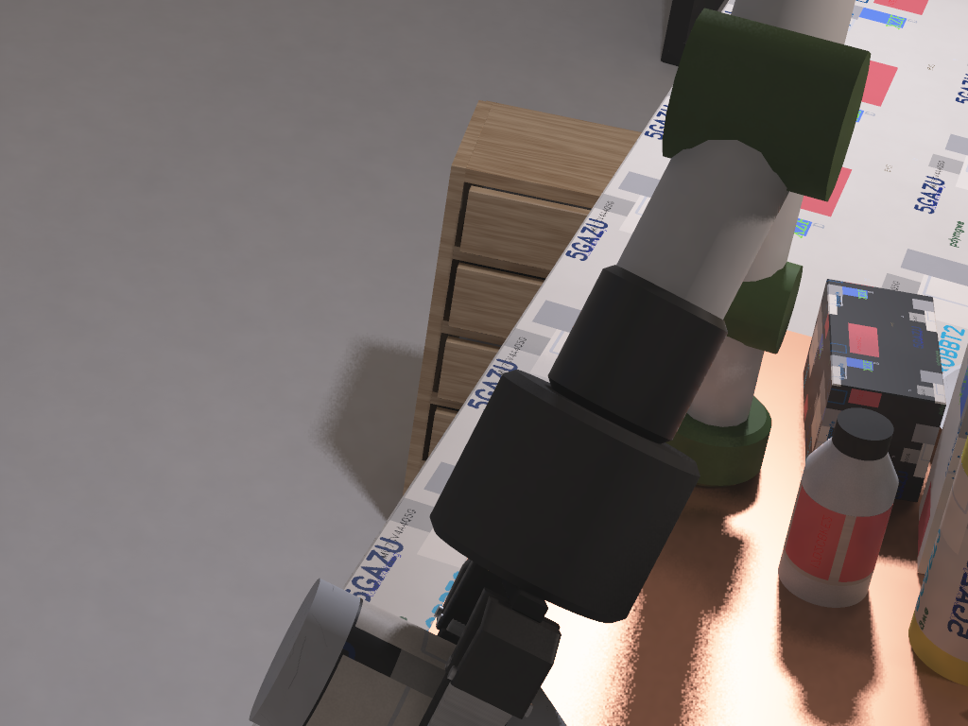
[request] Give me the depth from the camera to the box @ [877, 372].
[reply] Estimated at 1.32 m.
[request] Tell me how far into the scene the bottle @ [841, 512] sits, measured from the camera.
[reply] It's 1.21 m away.
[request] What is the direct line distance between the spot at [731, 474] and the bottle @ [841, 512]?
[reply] 0.12 m
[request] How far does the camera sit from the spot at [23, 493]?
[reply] I'd say 2.62 m.
